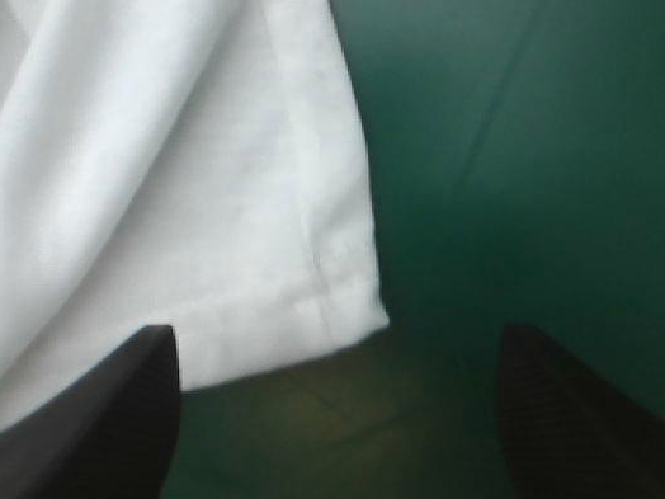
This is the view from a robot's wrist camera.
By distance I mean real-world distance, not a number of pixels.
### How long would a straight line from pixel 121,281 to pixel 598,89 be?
11.8 cm.

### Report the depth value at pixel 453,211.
14.4 cm.

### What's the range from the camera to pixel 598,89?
13.6 cm.

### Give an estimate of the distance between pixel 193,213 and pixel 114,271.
2.4 cm.

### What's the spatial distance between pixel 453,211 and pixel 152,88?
7.3 cm.

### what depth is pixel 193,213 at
14.7 cm.

